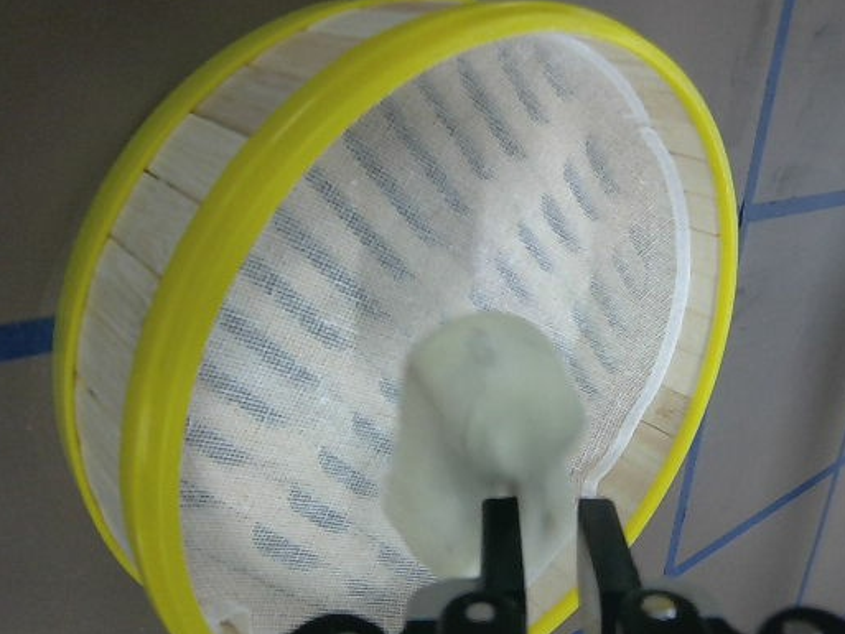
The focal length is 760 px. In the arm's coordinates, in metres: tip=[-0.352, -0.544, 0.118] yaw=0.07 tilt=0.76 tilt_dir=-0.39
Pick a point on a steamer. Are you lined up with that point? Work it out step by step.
Steamer: at (392, 165)
Going straight down, the gripper lands at: (548, 547)
Error right in the image ~ 0.023 m, ignoring height (the point only appears left of the landing spot because of the viewpoint)
Error up in the image ~ 0.061 m
Image right, in the arm's axes = (cos(yaw), sin(yaw)) = (cos(0.07), sin(0.07)) = (0.998, 0.070)
Image up, in the arm's axes = (-sin(yaw), cos(yaw)) = (-0.070, 0.998)
Move = error right * image right + error up * image up = 0.023 * (0.998, 0.070) + 0.061 * (-0.070, 0.998) = (0.019, 0.062) m
New position = tip + move = (-0.352, -0.544) + (0.019, 0.062) = (-0.333, -0.482) m
Distance to move = sqrt(0.019**2 + 0.062**2) = 0.065 m
Lined up (within 0.02 m)? 0.065 >= 0.02, so no
